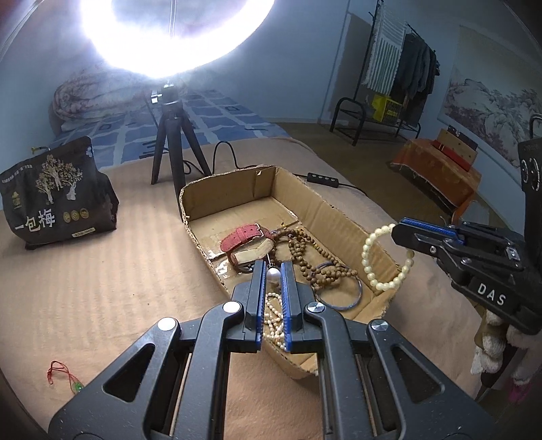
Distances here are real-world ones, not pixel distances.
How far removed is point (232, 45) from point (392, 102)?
2145 millimetres

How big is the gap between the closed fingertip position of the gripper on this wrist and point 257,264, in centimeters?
1.7

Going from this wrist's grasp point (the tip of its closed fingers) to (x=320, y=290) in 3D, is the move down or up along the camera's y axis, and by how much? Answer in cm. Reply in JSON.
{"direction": "down", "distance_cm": 5.7}

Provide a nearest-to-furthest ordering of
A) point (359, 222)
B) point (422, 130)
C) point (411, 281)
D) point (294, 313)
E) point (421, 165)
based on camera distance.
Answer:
point (294, 313) → point (411, 281) → point (359, 222) → point (421, 165) → point (422, 130)

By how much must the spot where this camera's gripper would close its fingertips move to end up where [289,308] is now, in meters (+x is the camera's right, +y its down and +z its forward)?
(0.008, 0.004, -0.051)

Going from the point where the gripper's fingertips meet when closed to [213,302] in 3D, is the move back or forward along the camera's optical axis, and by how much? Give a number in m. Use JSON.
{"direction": "forward", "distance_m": 0.081}

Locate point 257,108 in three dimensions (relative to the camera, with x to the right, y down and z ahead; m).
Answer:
(-0.117, -0.891, 1.607)

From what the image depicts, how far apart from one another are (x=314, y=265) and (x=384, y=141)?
2.35 meters

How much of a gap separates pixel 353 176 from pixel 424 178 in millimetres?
646

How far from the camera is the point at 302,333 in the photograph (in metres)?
0.07

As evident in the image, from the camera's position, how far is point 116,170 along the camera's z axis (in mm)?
365

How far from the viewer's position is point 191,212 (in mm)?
285

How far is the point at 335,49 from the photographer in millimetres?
1467

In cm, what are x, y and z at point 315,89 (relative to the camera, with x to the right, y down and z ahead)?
(42.3, -119.0, 172.1)

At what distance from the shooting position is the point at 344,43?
144.4cm

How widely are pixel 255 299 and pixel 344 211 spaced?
32.5cm

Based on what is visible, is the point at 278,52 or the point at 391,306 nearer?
the point at 391,306

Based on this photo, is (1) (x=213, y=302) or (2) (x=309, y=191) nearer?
(1) (x=213, y=302)

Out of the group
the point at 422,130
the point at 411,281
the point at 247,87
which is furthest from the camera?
the point at 422,130

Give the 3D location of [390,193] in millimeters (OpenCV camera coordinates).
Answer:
(729, -125, 1140)

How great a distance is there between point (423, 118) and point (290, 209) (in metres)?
3.18

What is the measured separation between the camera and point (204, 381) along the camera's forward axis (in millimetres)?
42

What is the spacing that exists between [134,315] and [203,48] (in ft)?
1.09

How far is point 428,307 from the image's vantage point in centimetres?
23.2

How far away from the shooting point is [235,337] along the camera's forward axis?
0.07 m

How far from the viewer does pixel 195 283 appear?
0.738 ft

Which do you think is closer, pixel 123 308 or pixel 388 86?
pixel 123 308
